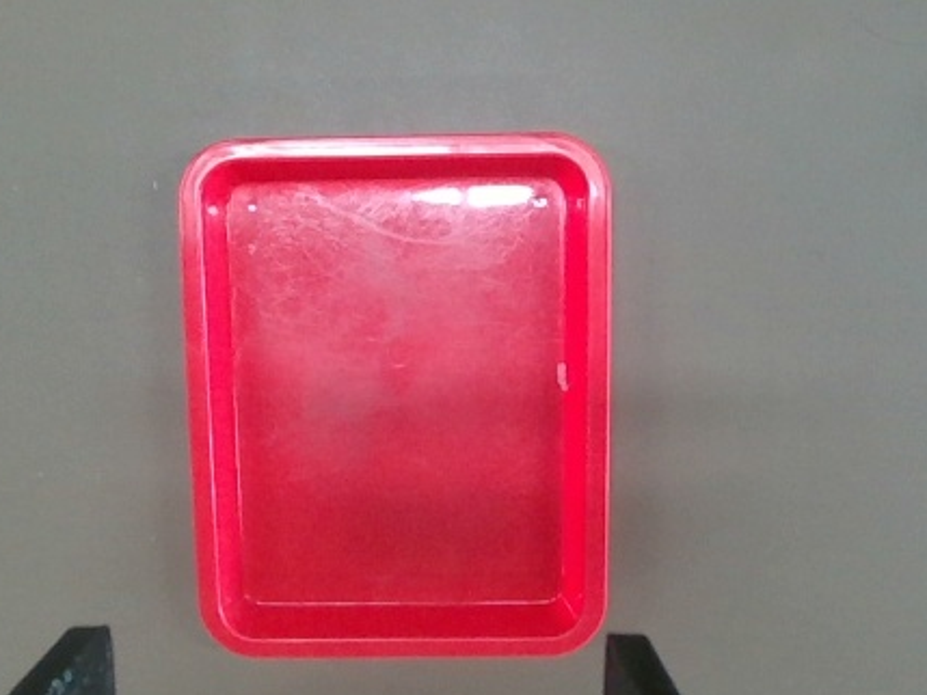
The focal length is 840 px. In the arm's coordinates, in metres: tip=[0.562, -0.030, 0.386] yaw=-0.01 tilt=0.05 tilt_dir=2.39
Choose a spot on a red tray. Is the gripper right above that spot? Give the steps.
Red tray: pixel (400, 294)
Spot straight below the gripper: (420, 386)
Offset right in the image ≈ -0.012 m
Offset up in the image ≈ 0.061 m
Image right, in the arm's axes = (cos(yaw), sin(yaw)) = (cos(-0.01), sin(-0.01)) = (1.000, -0.010)
Image up, in the arm's axes = (-sin(yaw), cos(yaw)) = (0.010, 1.000)
Move = offset right × image right + offset up × image up = -0.012 × (1.000, -0.010) + 0.061 × (0.010, 1.000) = (-0.011, 0.061) m
Target = tip + move = (0.562, -0.030) + (-0.011, 0.061) = (0.551, 0.031) m
Length of the move = √((-0.011)² + 0.061²) = 0.062 m
Lined up (within 0.02 m)? 0.062 ≥ 0.02, so no
